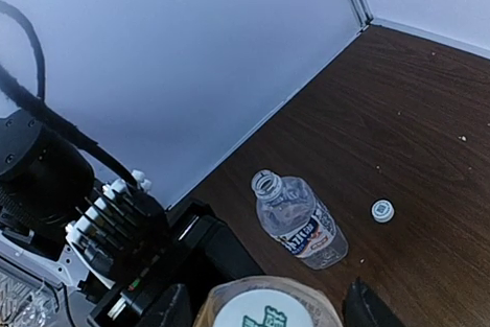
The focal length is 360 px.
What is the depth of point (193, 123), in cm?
70.8
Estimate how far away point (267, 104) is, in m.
0.782
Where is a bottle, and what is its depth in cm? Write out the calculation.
Position in the image: (293, 214)
Edges: (272, 237), (319, 200)
Span in the image = √((319 − 272)² + (237 − 200)²) = 60 px
Actual span ≈ 6.7 cm
Distance from the camera = focal length × actual span / span in the image = 360 × 6.7 / 60 = 40.2 cm
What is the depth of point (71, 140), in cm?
19.6
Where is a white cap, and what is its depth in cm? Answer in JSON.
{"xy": [264, 324], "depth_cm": 8.2}
